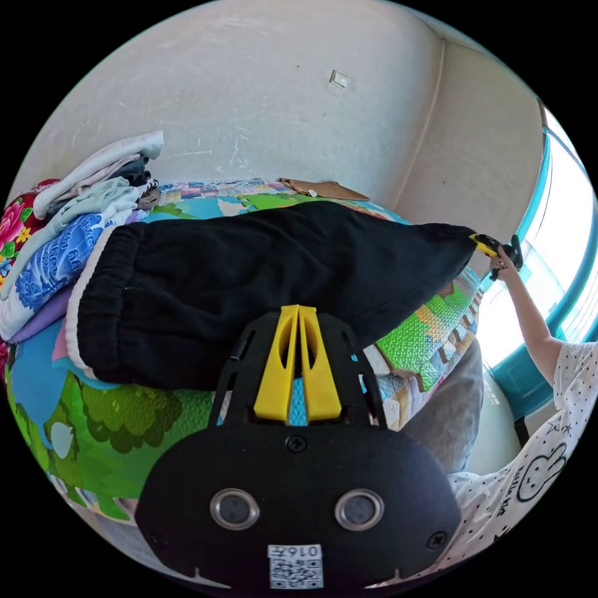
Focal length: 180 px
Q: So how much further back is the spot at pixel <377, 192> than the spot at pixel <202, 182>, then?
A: 60.4 cm.
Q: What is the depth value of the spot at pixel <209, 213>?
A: 40.3 cm.
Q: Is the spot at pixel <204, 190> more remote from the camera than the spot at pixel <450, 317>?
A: Yes.
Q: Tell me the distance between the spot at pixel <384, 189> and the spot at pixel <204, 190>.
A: 147.1 cm.
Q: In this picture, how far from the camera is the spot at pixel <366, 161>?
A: 98.6 cm.
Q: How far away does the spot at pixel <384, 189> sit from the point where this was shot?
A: 128.5 cm.
